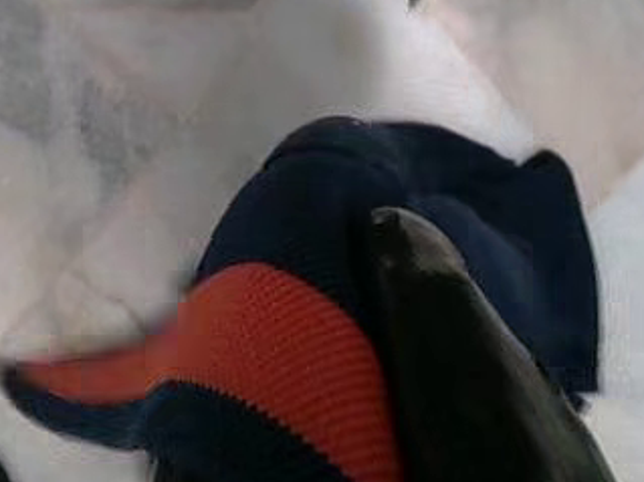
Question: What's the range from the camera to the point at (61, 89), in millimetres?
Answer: Maybe 681 millimetres.

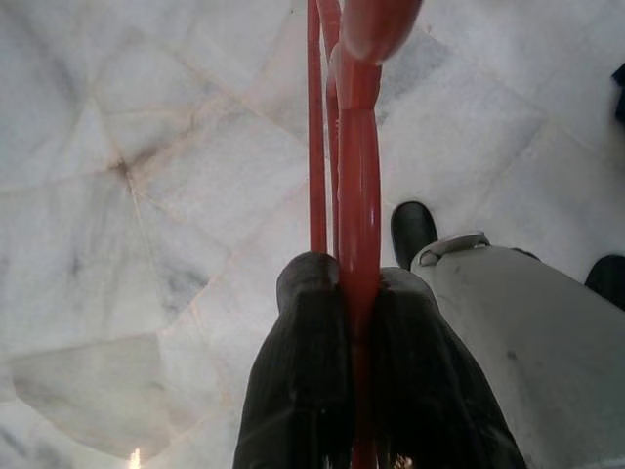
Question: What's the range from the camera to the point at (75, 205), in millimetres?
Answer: Maybe 771 millimetres.

